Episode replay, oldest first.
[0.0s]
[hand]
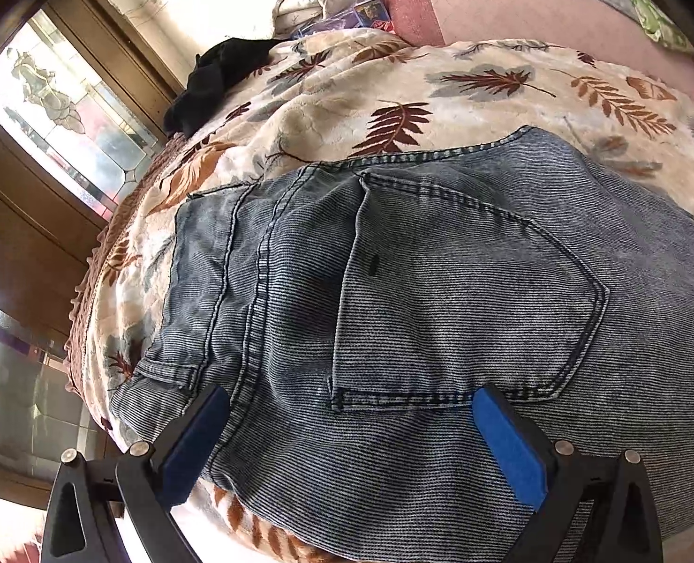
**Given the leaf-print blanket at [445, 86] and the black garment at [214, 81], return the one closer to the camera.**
The leaf-print blanket

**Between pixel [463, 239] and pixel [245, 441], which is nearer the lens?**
Pixel [245, 441]

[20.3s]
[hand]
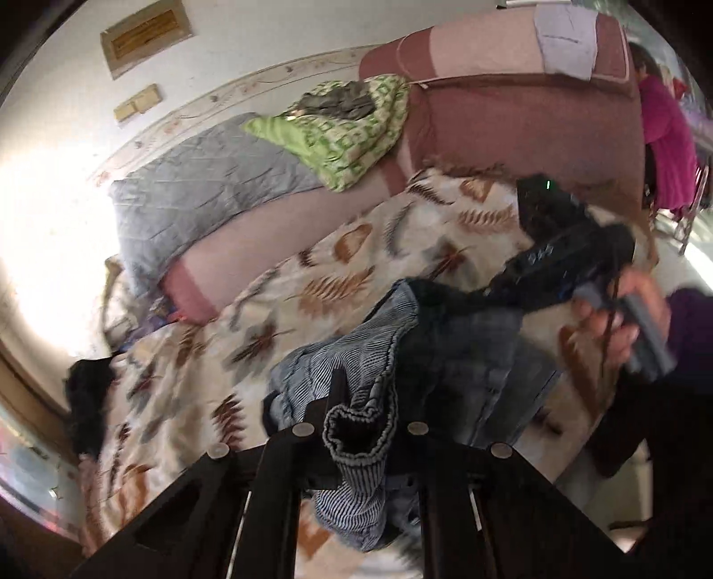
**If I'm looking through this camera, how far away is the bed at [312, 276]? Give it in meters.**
About 0.597m

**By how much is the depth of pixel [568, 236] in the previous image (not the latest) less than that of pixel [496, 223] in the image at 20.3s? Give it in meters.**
0.402m

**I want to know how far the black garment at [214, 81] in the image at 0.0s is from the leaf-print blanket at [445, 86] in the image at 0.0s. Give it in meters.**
About 0.500m

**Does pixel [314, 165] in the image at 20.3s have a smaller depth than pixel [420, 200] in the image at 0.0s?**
No

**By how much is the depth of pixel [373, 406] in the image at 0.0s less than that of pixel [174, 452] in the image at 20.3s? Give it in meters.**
0.211m

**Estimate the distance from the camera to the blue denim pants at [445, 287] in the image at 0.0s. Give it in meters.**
About 0.113m

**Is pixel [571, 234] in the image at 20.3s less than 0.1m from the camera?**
No

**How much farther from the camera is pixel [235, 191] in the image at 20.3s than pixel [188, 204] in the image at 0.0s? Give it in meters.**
0.396m

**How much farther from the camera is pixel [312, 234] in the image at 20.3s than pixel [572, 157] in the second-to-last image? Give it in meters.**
0.597m

